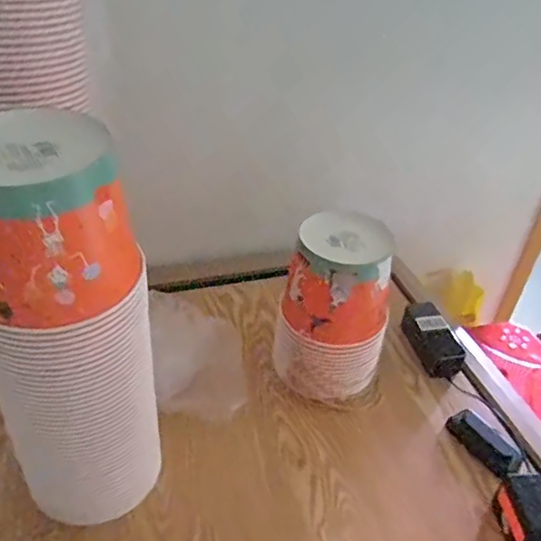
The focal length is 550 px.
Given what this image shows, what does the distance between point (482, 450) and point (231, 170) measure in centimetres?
104.0

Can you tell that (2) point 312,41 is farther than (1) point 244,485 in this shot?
Yes

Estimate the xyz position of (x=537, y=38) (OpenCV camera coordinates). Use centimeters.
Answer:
(55.4, -48.1, 114.2)

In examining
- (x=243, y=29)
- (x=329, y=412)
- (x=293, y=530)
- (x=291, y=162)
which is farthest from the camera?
(x=291, y=162)

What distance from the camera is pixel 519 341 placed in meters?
1.175

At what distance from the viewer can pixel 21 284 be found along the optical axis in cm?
43.5

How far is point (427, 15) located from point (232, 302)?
0.874 metres

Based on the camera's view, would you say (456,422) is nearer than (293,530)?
No

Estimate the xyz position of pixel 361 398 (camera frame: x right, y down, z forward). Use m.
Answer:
(0.133, 0.186, 0.802)

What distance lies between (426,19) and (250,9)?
1.387 ft

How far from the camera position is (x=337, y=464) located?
2.312 feet

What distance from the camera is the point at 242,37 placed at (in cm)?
134.5

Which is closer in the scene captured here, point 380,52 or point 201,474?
point 201,474

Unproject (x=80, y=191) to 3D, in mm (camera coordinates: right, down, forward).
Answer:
(-151, -62, 436)

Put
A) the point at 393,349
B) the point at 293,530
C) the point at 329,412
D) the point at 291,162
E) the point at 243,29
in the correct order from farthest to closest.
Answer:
the point at 291,162, the point at 243,29, the point at 393,349, the point at 329,412, the point at 293,530

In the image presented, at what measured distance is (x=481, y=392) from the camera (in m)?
0.860

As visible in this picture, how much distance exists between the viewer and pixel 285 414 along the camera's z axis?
76.7 cm

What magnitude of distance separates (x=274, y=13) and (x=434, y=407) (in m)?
1.015

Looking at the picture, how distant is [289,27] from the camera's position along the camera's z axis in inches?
54.25

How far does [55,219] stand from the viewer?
41.3cm

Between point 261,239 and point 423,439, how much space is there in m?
1.004

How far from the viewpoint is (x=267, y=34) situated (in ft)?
4.471

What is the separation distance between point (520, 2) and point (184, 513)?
1177 mm
